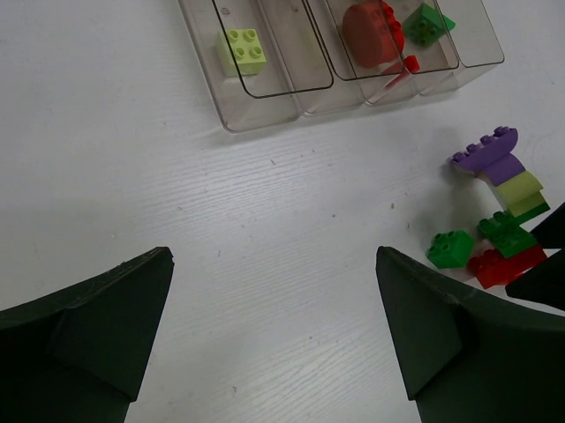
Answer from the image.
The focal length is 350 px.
Which side of the green brick seen at x=422, y=28, left or right from the camera's view, is nearer to the green lego seen at x=245, y=48 for a hand to reach in?
A: left
B: right
A

If I'm facing the camera, should I look to my right or left of the green lego seen at x=245, y=48 to find the green brick seen at x=422, y=28?
A: left
B: right
A

